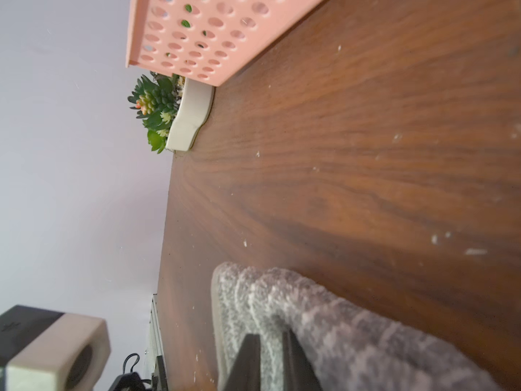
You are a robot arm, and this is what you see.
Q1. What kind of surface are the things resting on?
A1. A brown wood-grain tabletop

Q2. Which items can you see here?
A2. A pink perforated basket, a potted plant, a grey cloth, a black-and-white object, some black cable and dark gripper fingertips

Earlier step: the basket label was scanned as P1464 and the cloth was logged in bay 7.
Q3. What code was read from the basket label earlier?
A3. The basket label was scanned as P1464.

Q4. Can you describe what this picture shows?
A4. A tilted close view shows a gripper by a grey textured cloth, with a pink holed basket, a small plant in a white pot and a black-and-white object nearby.

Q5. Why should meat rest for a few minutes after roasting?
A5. Resting helps the meat hold on to its juices when it is cut.

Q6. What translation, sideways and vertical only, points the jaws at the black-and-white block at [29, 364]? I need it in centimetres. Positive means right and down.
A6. [-9.5, +1.0]

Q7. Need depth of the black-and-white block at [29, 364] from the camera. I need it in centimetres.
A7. 9.9

